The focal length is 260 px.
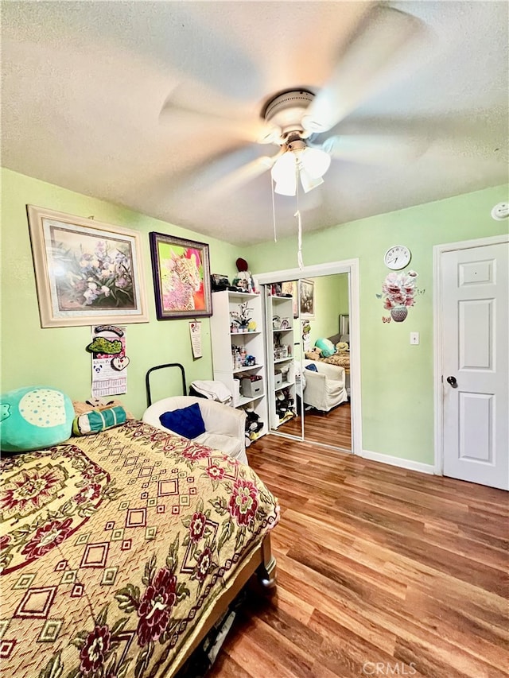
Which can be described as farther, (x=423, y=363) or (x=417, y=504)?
(x=423, y=363)

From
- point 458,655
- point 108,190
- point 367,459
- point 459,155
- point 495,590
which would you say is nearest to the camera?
point 458,655

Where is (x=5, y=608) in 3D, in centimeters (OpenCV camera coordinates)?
(-62, 67, 66)

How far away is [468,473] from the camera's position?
2227 mm

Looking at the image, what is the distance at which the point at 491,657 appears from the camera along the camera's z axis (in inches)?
42.7

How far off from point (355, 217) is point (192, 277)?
1694mm

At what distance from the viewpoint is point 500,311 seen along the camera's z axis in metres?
2.04

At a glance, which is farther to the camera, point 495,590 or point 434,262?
point 434,262

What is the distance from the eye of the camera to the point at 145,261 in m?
2.32

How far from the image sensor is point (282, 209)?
2.25 m

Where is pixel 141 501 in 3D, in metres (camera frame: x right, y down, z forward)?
(-0.46, 0.66, 1.06)

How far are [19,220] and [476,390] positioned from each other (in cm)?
353

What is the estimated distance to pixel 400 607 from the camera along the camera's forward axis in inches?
50.4

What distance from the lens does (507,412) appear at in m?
2.07

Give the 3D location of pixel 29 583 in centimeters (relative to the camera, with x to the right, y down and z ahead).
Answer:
(-63, 68, 73)

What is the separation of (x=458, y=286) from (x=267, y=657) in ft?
8.67

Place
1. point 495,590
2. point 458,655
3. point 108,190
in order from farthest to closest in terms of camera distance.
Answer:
point 108,190 → point 495,590 → point 458,655

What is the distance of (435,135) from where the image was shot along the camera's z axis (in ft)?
4.55

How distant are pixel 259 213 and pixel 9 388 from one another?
2198mm

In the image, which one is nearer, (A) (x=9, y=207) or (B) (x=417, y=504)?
(A) (x=9, y=207)

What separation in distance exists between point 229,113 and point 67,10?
595mm

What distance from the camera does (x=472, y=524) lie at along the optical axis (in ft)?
5.83

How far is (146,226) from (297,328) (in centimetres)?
193
